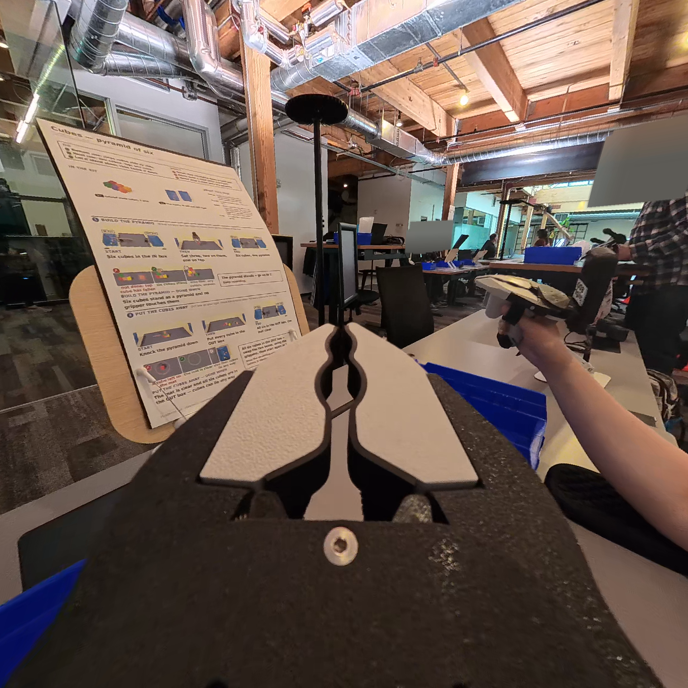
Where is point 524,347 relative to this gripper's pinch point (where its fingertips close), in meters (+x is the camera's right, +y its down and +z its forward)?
(0.296, 0.014, 0.328)

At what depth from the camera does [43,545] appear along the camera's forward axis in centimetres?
36.5

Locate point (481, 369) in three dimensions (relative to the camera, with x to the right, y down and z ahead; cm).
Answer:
(48.3, 9.0, 101.3)

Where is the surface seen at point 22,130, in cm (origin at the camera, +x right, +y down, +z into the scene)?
(-428.7, -283.6, 384.3)

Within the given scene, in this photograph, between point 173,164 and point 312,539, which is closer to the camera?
point 312,539

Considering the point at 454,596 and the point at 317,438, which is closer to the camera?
the point at 454,596

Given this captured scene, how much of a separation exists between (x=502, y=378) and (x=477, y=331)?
0.579 metres

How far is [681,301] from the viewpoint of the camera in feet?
4.595

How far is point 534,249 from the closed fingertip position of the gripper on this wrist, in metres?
2.160

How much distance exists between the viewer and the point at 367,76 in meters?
3.600

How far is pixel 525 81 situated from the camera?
4.454 meters

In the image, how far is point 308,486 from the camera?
0.072m

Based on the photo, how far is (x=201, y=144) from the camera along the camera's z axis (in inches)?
143.72

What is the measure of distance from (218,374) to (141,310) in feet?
0.432

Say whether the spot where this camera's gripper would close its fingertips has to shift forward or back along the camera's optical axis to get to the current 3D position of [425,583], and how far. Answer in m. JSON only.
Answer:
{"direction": "back", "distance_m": 0.099}

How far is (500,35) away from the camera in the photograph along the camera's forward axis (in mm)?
2585

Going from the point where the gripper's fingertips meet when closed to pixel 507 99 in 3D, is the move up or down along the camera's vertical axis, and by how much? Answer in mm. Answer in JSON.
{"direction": "up", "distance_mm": 3542}

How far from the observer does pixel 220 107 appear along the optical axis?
3.707 metres

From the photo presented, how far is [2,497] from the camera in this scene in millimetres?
1278

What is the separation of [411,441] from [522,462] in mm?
26

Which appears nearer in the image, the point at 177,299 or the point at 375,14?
the point at 177,299

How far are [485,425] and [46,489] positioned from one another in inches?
78.29

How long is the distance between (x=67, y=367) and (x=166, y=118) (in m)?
2.849

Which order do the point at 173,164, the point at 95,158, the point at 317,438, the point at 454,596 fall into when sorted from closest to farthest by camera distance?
1. the point at 454,596
2. the point at 317,438
3. the point at 95,158
4. the point at 173,164

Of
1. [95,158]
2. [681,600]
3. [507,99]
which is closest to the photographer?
[681,600]

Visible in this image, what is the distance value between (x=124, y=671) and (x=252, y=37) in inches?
133.55

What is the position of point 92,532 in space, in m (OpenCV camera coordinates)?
(-0.333, 0.250, 0.383)
